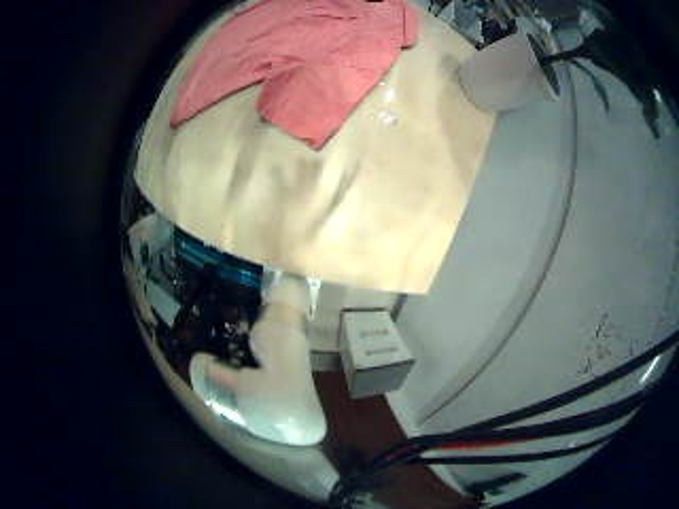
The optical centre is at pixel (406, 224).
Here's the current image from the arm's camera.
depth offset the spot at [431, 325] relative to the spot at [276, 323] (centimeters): 75
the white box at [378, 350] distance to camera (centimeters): 85
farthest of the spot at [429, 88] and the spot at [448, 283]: spot at [448, 283]
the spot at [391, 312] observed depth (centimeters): 129
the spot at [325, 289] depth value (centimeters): 104
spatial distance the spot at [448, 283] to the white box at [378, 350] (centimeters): 64
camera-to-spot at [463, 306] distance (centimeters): 77
